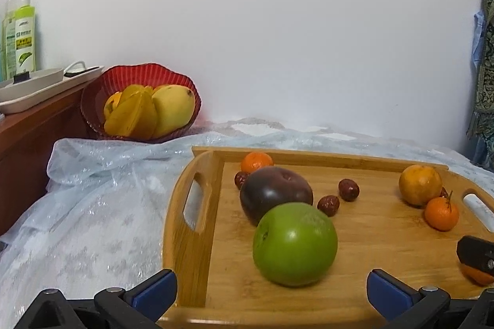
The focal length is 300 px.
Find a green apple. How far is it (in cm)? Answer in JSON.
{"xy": [294, 238], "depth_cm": 18.5}
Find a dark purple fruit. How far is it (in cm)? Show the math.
Position in the image: (270, 187)
Opposite edges: (240, 203), (305, 179)
Size in the image = sqrt((305 - 240)^2 + (203 - 179)^2) = 69 px
Real size: about 6.1 cm
Depth = focal length * real size / size in the image = 300 * 6.1 / 69 = 26.5 cm
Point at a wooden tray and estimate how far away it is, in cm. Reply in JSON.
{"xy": [223, 299], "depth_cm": 19.7}
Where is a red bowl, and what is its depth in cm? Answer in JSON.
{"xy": [149, 74], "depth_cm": 51.4}
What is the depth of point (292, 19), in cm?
54.1
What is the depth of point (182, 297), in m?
0.17
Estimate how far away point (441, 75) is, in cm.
62.1
